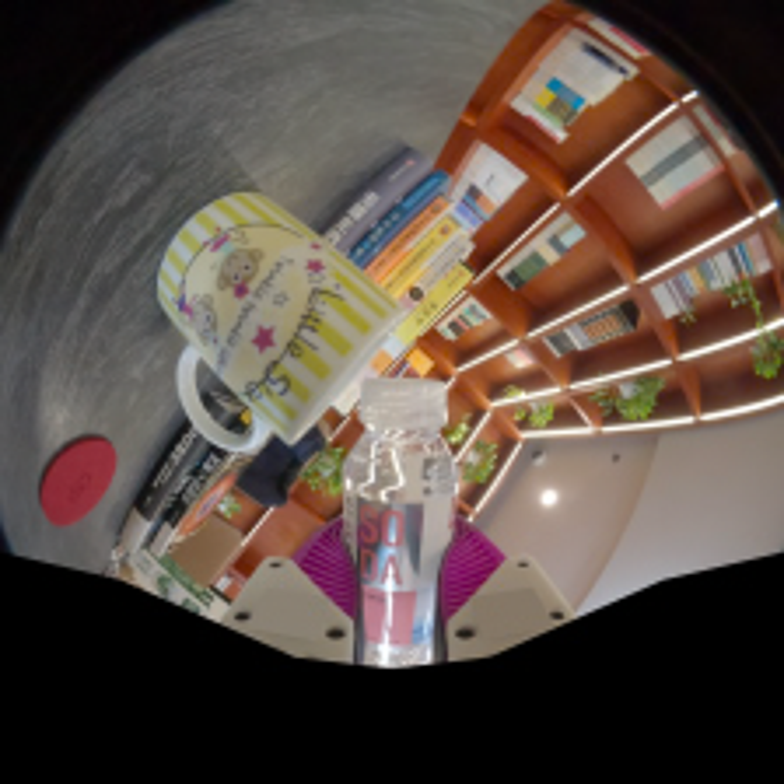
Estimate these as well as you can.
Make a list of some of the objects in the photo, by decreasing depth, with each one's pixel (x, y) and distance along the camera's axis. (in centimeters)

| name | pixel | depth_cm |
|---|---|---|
| green potted plant | [460, 432] | 235.8 |
| green potted plant | [477, 467] | 234.2 |
| green potted plant | [540, 414] | 212.4 |
| green potted plant | [323, 470] | 205.7 |
| green potted plant | [635, 400] | 127.3 |
| book | [551, 243] | 116.3 |
| book | [488, 176] | 103.6 |
| book | [453, 281] | 29.3 |
| book | [453, 250] | 27.1 |
| book | [414, 264] | 25.4 |
| book | [407, 239] | 23.2 |
| book | [435, 183] | 20.2 |
| book | [407, 169] | 18.4 |
| yellow striped mug | [271, 306] | 9.3 |

